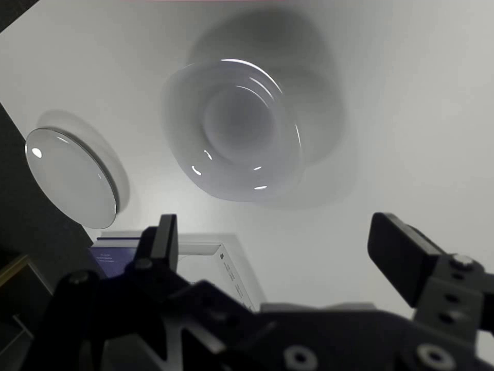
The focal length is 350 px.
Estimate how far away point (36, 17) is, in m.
0.589
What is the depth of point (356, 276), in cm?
55.7
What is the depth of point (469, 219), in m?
0.423
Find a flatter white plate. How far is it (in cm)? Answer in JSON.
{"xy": [72, 179], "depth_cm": 78.9}
